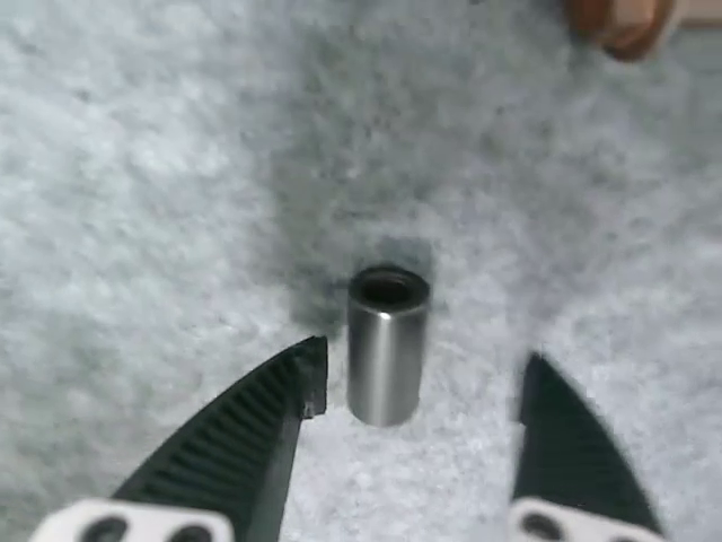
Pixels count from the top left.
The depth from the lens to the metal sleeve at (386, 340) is 10.8 cm.
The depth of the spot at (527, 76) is 9.7 cm.
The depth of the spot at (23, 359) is 12.5 cm.
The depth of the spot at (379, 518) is 16.6 cm.
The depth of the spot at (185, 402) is 13.5 cm.
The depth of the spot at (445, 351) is 13.0 cm.
